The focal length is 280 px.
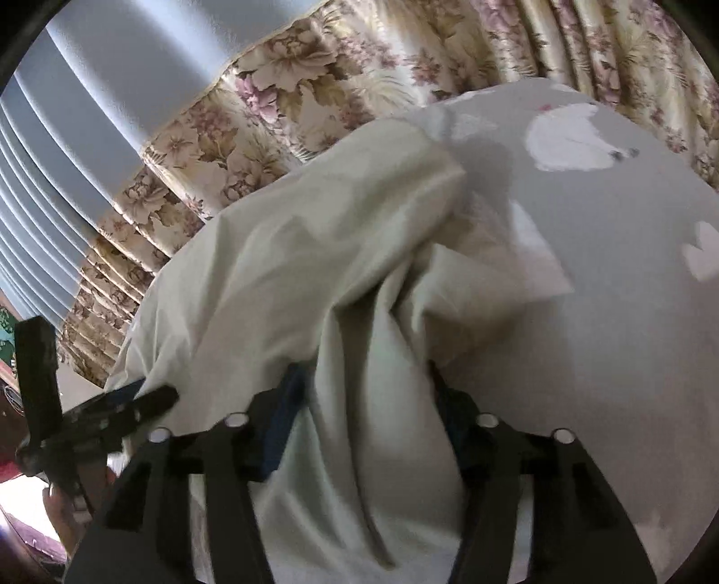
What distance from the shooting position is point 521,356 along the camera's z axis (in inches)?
3.92

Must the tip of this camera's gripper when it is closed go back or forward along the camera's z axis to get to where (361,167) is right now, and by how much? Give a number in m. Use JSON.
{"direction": "forward", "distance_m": 0.029}

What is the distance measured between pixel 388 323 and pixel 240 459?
78 mm

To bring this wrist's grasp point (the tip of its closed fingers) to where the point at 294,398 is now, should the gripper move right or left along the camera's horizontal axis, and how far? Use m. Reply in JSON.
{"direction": "left", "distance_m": 0.027}

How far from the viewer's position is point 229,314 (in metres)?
0.161

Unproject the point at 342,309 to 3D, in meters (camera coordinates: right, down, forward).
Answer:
(-0.009, 0.007, 0.133)

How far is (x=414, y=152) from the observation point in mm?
146

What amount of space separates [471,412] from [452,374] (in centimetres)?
3.2

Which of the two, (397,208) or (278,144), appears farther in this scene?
(278,144)

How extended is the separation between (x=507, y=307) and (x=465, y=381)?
37 mm

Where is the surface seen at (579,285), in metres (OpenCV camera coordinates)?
(0.102, -0.005, 0.100)

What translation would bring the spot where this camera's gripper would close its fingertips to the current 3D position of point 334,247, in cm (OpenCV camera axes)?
(-1.6, -6.3, 2.3)

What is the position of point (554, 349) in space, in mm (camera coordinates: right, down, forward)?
(80, 22, 92)

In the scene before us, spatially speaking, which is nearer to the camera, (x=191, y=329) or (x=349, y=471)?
(x=349, y=471)

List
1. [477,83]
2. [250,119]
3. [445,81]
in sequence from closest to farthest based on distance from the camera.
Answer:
[445,81], [477,83], [250,119]

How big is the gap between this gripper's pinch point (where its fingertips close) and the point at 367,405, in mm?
29

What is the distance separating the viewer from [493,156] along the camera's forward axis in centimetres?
18.7

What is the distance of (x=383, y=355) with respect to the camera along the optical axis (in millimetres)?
108

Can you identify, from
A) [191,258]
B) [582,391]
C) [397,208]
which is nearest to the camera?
[582,391]

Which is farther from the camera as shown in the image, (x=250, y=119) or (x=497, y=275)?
(x=250, y=119)

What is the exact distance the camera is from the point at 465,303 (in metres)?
0.113

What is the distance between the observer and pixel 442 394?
0.094 meters

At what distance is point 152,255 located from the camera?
67.4 cm

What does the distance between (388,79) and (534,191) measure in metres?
0.363

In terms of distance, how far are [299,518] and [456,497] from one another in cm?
6.4

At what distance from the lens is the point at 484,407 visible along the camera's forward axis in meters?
0.096

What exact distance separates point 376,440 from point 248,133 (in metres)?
0.620
